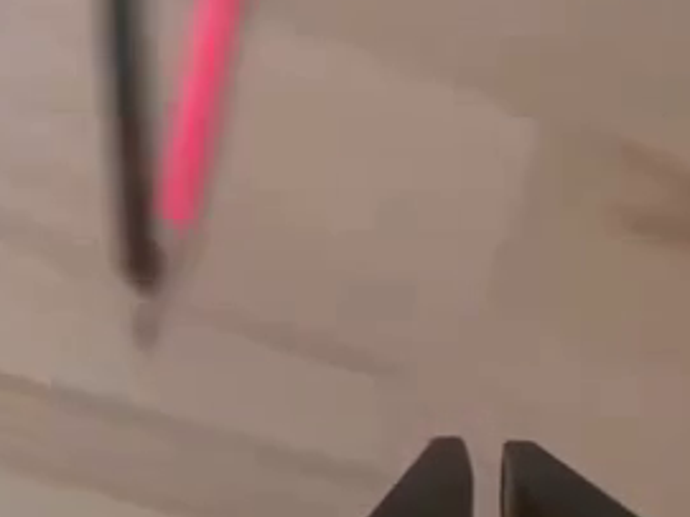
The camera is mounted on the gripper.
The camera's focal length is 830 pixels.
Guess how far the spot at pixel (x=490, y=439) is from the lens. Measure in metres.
The spot at pixel (x=490, y=439) sits about 0.095 metres away.
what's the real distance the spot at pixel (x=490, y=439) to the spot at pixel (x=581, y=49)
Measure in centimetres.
roughly 12.4 centimetres
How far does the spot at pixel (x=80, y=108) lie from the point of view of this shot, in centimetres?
18.9 centimetres or so.
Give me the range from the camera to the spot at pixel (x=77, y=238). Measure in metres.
0.193 metres.
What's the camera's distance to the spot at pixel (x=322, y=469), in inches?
Approximately 8.0 inches.
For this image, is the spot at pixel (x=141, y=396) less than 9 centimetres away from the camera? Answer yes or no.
No.
